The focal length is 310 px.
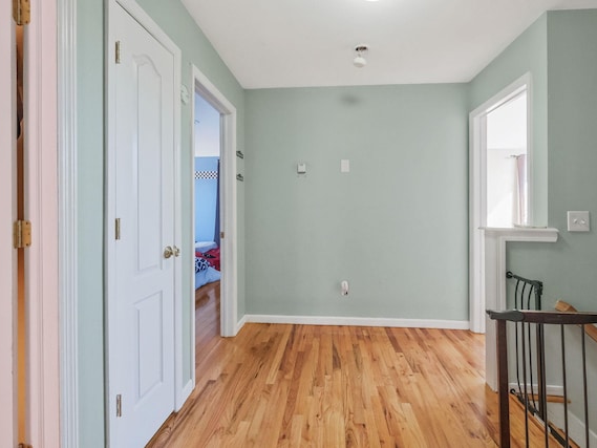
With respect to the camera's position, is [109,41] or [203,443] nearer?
[109,41]

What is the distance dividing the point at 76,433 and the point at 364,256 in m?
2.67

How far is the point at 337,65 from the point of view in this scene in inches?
112

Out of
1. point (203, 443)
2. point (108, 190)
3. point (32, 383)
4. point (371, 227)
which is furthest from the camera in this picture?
point (371, 227)

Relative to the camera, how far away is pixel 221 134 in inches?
119

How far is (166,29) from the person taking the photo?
178cm

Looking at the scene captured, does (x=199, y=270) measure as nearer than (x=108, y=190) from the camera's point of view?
No

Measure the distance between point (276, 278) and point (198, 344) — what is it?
993 mm

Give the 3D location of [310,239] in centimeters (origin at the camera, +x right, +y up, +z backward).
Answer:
(13, -17, -336)

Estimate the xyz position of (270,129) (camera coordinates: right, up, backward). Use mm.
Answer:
(-304, 1025, -3388)

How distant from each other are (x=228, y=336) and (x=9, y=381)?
2098mm

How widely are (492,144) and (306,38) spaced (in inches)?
192

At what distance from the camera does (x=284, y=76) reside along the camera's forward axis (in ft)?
10.1

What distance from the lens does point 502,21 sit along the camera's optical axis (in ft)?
7.06

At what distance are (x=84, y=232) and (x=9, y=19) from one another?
718mm

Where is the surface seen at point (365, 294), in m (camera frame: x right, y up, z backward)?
(0.72, -0.75, -3.31)

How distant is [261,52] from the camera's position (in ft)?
8.62

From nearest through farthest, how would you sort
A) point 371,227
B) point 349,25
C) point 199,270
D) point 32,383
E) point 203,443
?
1. point 32,383
2. point 203,443
3. point 349,25
4. point 371,227
5. point 199,270

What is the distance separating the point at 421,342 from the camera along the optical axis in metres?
2.89

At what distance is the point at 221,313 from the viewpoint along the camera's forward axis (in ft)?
9.99

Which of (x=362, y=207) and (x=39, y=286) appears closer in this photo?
(x=39, y=286)

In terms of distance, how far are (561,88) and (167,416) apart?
3.17 metres

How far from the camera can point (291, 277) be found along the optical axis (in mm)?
3375
